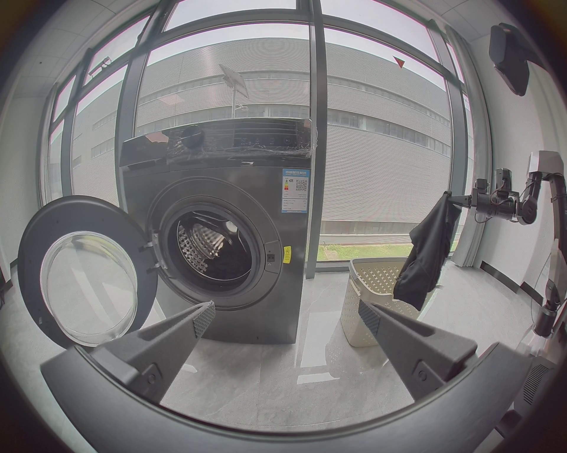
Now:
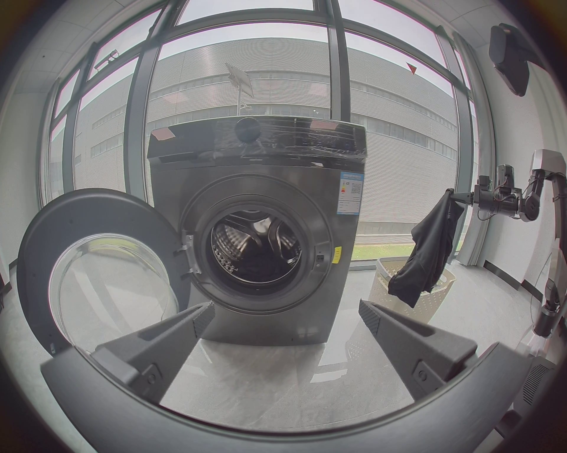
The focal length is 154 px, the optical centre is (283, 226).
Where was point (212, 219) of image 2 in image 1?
[170, 219]
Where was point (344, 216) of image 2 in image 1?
[290, 214]
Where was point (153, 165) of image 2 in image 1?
[124, 173]
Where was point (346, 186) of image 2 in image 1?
[289, 183]
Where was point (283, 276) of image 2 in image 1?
[244, 274]
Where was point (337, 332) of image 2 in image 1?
[309, 333]
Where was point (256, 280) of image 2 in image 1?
[220, 278]
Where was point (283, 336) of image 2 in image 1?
[249, 334]
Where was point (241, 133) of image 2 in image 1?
[186, 140]
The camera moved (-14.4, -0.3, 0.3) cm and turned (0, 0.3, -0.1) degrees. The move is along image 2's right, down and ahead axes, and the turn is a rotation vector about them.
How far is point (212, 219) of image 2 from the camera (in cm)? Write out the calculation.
Match in image 1: (170, 219)
Lens distortion: too large to triangulate
Depth by eye ≈ 38.5 cm
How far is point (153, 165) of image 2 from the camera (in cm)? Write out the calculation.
Match in image 1: (124, 173)
Lens distortion: too large to triangulate
Depth by eye ≈ 32.4 cm
